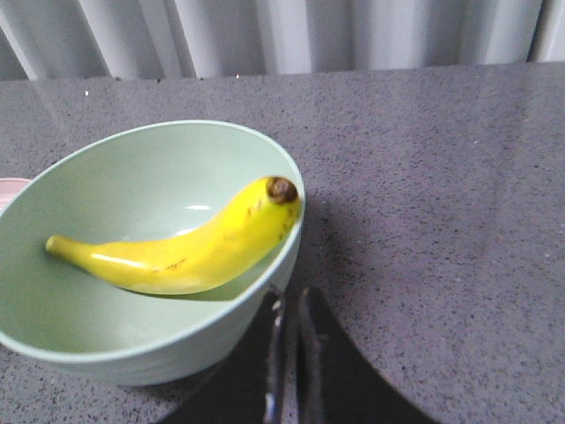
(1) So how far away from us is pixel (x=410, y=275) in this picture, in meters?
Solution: Its depth is about 0.317 m.
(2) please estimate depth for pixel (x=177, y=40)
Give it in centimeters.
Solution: Pixel (x=177, y=40) sits about 59.5 cm away.
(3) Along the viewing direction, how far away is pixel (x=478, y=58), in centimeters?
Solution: 54.1 cm.
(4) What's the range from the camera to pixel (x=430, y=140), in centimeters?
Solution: Depth: 43.4 cm.
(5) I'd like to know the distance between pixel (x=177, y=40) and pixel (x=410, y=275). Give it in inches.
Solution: The distance is about 18.1 in.
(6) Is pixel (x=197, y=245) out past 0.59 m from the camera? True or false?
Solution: false
